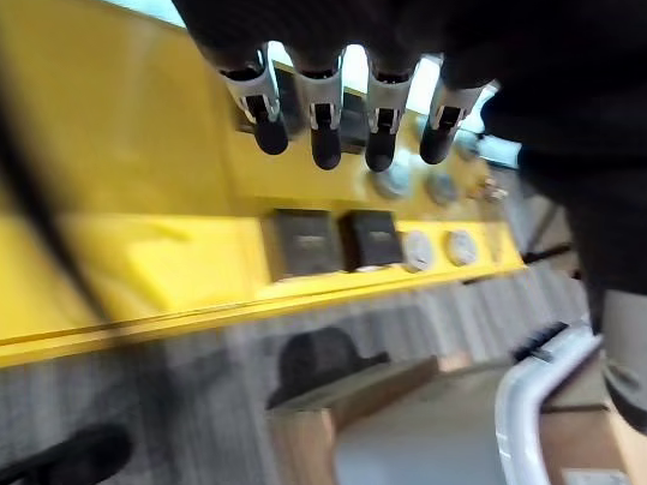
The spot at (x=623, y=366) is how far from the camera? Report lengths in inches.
6.1
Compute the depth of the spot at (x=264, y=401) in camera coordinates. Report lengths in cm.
65.5
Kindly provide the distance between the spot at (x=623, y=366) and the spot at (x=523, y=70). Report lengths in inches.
6.2
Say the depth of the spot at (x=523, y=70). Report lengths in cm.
6.3
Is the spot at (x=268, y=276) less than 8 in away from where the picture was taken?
No
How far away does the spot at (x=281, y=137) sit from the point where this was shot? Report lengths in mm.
191
